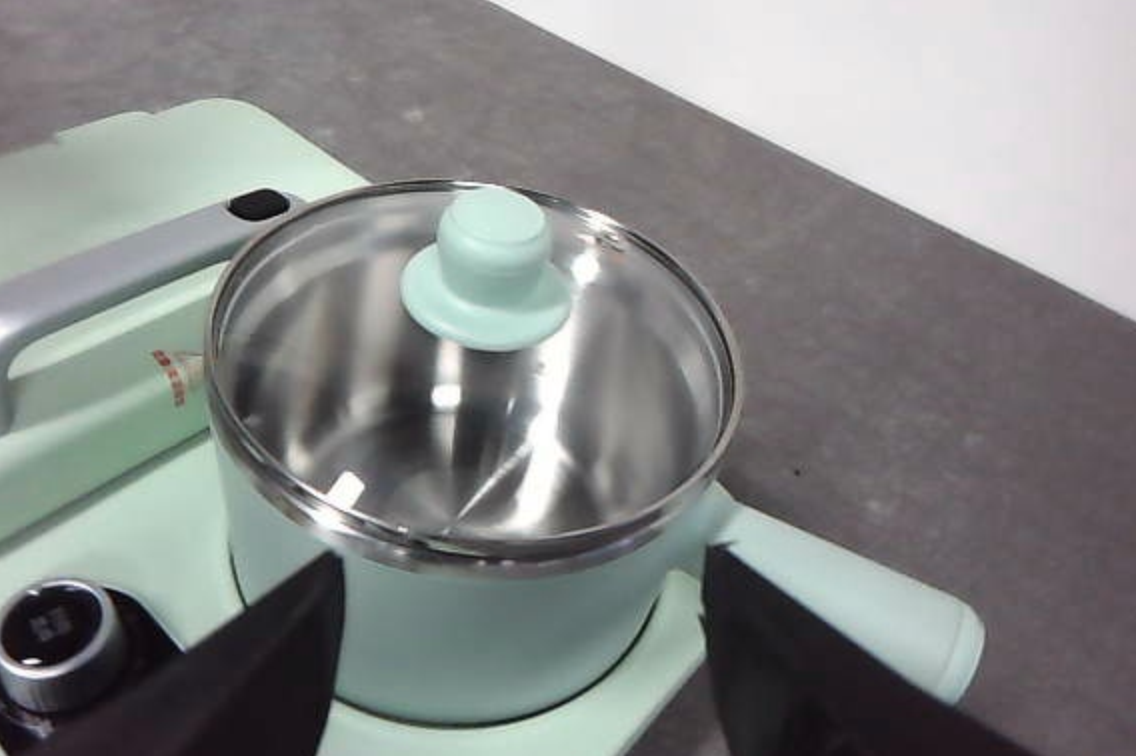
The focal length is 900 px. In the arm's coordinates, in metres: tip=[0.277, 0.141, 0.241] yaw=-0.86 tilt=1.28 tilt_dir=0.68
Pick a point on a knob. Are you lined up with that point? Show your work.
Knob: at (59, 647)
Where the gripper would land if lowered vertically: below the picture
Gap right in the picture: about -0.117 m
Gap up in the picture: about 0.073 m
Picture right, in the arm's axes = (cos(yaw), sin(yaw)) = (cos(-0.86), sin(-0.86)) = (0.652, -0.758)
Picture up, in the arm's axes = (-sin(yaw), cos(yaw)) = (0.758, 0.652)
Move = gap right * picture right + gap up * picture up = -0.117 * (0.652, -0.758) + 0.073 * (0.758, 0.652) = (-0.021, 0.136) m
Goal = tip + move = (0.277, 0.141) + (-0.021, 0.136) = (0.256, 0.277) m
Distance to move = sqrt((-0.021)^2 + 0.136^2) = 0.138 m
Lined up (within 0.02 m)? 0.138 >= 0.02, so no
